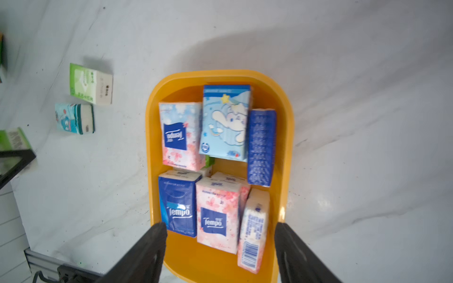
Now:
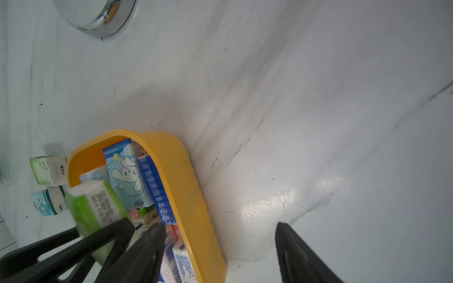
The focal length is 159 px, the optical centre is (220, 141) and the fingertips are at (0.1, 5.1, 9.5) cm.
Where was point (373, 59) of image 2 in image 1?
out of view
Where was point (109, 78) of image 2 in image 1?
[214, 13]
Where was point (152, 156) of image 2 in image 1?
[285, 114]
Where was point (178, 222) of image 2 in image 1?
[272, 185]
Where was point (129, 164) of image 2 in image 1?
[240, 112]
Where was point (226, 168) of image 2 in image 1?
[311, 152]
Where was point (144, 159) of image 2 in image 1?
[263, 112]
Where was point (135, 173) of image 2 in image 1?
[244, 123]
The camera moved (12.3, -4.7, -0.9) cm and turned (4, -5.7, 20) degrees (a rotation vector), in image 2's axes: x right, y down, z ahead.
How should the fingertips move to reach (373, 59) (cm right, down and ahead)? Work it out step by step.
Same point in image 1: out of view, so can't triangulate
Estimated depth ≈ 12.5 cm
Right of the camera ≈ 12.1 cm
Down from the camera ≈ -6.0 cm
Offset = (right, down, depth) - fingertips = (12.1, -6.0, 12.5) - (0.1, 5.1, 9.5) = (12.0, -11.1, 3.0) cm
Between the fingers? no
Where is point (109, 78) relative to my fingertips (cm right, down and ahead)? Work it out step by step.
Same point in image 1: (214, 13)
Lens distortion: small
With the camera's turn undone = (214, 13) rotated by (-4, 5.7, -20) degrees = (190, 38)
Disparity in x = 190 - 109 = 81 px
Pixels from centre = 190 - 220 = -30 px
Depth = (focal length · move right - pixels from centre · move ahead) / disparity = (159 · 12.3 - (-30) · (-0.9)) / 81 = (1955.7 - 27) / 81 = 1928.7 / 81 = 23.8 cm
Right of the camera ≈ -16.8 cm
Down from the camera ≈ -8.8 cm
Offset = (right, down, depth) - fingertips = (-16.8, -8.8, 23.8) - (0.1, 5.1, 9.5) = (-16.9, -13.9, 14.3) cm
Between the fingers? no
